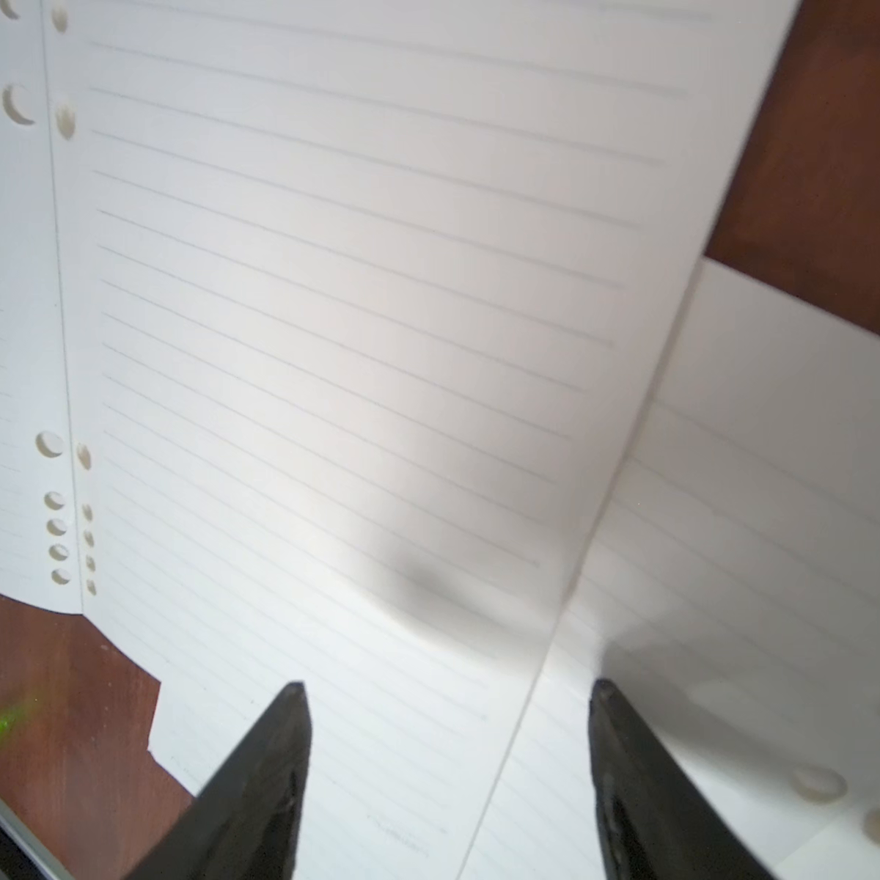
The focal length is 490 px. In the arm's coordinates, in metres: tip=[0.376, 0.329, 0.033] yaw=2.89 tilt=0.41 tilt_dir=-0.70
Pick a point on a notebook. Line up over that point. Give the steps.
Notebook: at (259, 270)
Going straight down, the gripper lands at: (493, 655)
Gap right in the picture ≈ -0.050 m
Gap up in the picture ≈ 0.077 m
Picture right, in the arm's axes = (cos(yaw), sin(yaw)) = (cos(2.89), sin(2.89)) = (-0.969, 0.249)
Picture up, in the arm's axes = (-sin(yaw), cos(yaw)) = (-0.249, -0.969)
Move = gap right · picture right + gap up · picture up = -0.050 · (-0.969, 0.249) + 0.077 · (-0.249, -0.969) = (0.029, -0.087) m
Goal = tip + move = (0.376, 0.329) + (0.029, -0.087) = (0.405, 0.242) m
Distance to move = √(0.029² + (-0.087)²) = 0.092 m
Lined up before the move (within 0.02 m)? 0.092 ≥ 0.02, so no
